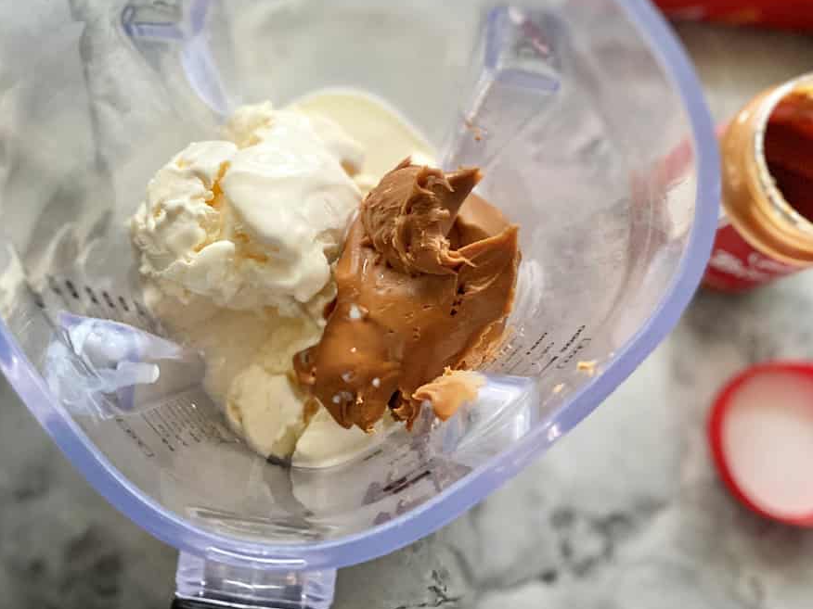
Q1. Quick check: width of the scoop of vanilla ice cream at (252, 212)? Use centimetres. Just the number.
A1. 7.5

Q2. Longest visible extent of the cookie butter spread at (413, 298)? Use centimetres. Just the number.
A2. 8.2

Q3. How wide do my fingers need to spread to hold the cookie butter spread at (413, 298)? Use centimetres. Just the number.
A3. 5.2

Q4. What's the as-the-crow-flies distance from the scoop of vanilla ice cream at (252, 212) to the cookie butter spread at (413, 298)? Use centimetres. Just the number.
A4. 5.3

Q5. Which one is more distant from the lens: the cookie butter spread at (413, 298) or the red plastic lid at (793, 443)?
A5. red plastic lid

Q6. Compute the depth of the scoop of vanilla ice cream at (252, 212) in camera coordinates. Use centimetres. Just the number.
A6. 36.2

